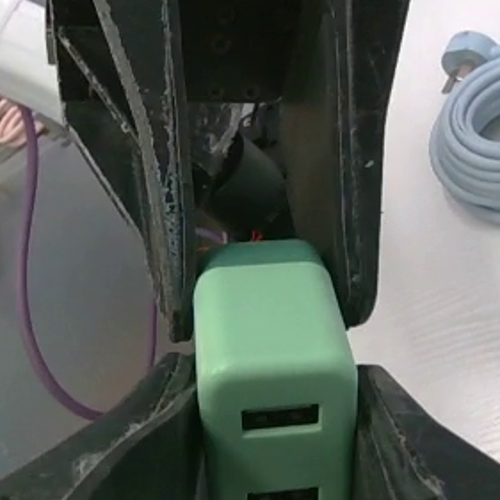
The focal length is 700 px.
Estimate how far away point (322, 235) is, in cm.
14.7
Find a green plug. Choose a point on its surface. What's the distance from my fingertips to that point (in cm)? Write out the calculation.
Where the fingertips would meet: at (279, 370), depth ≈ 14.9 cm
Green plug: at (278, 376), depth ≈ 10.7 cm
Ahead = object depth - fingertip depth = 10.7 - 14.9 = -4.2 cm
Right of the fingertips ≈ 0.1 cm
Down from the fingertips ≈ -0.4 cm
Total distance = sqrt(ahead^2 + right^2 + down^2) = sqrt((-4.2)^2 + 0.1^2 + (-0.4)^2) = 4.2 cm
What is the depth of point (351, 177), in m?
0.138
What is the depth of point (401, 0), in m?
0.139
